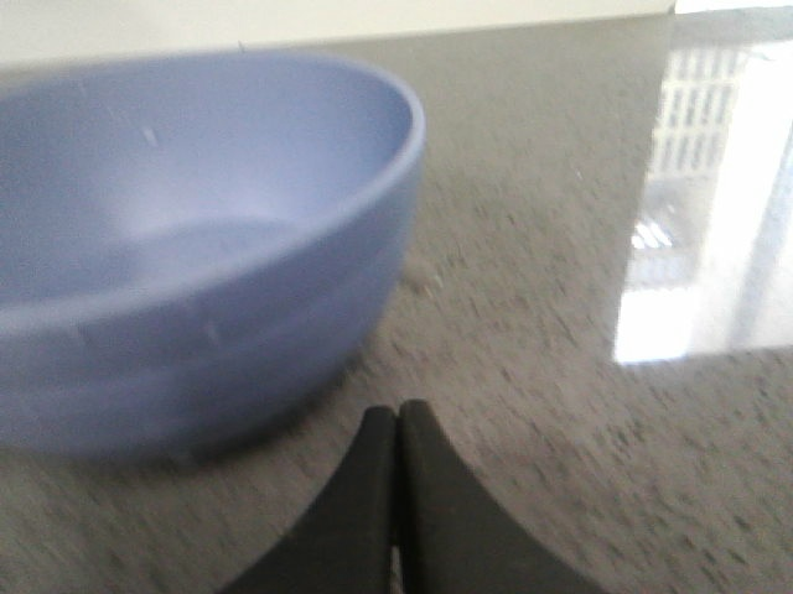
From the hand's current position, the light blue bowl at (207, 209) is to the left.
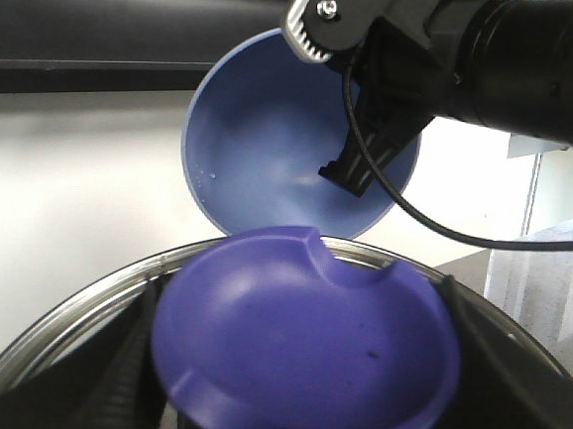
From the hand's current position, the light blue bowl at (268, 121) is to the left.
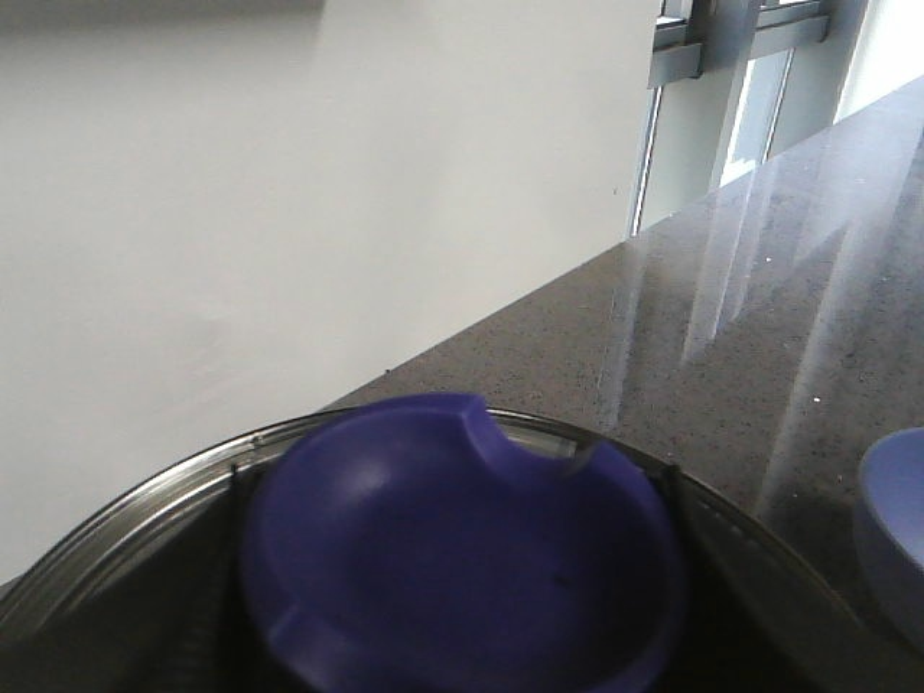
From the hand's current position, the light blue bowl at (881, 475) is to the right.
